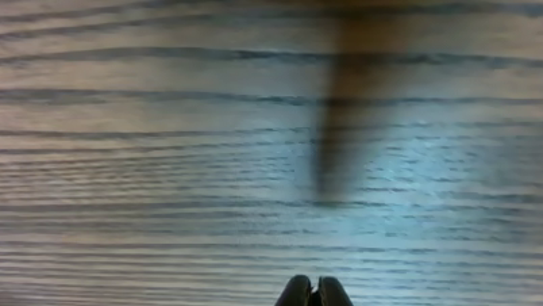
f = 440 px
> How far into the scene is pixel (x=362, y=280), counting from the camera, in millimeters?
Around 121 millimeters.
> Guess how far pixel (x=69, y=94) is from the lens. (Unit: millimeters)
I'd say 96 millimeters.
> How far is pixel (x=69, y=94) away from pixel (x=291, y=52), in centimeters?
Looks like 4.9 centimeters.
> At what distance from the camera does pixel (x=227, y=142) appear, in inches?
The depth is 3.8 inches.
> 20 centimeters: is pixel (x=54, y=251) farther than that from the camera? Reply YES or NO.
NO.
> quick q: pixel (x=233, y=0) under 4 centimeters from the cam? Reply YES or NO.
NO.
